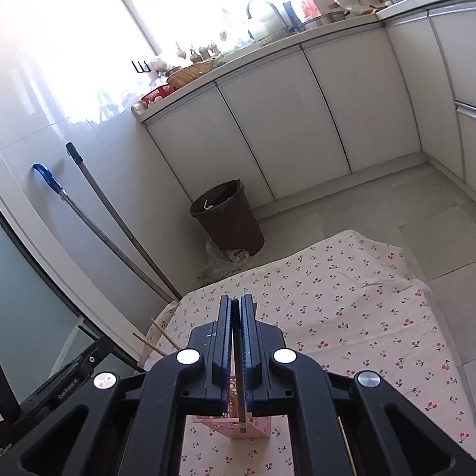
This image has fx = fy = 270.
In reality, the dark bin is 21.2 centimetres wide.
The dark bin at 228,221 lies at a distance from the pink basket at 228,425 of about 86.4 centimetres.
